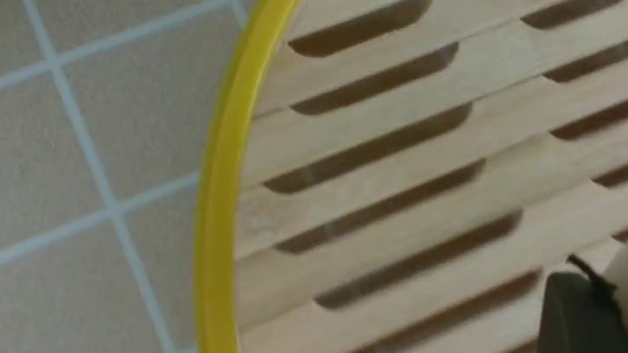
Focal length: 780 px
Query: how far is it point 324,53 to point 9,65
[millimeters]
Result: 84
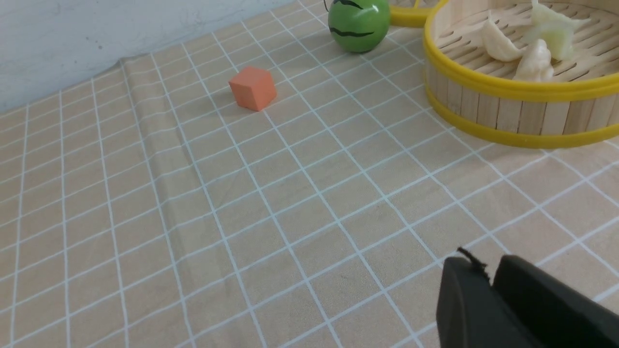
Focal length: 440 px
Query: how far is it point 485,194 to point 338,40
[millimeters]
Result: 277
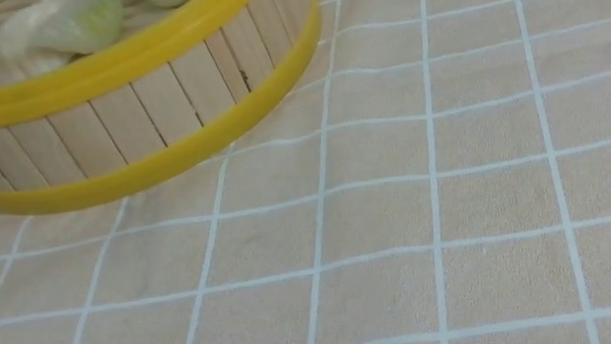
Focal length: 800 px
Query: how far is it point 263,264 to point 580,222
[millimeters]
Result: 125
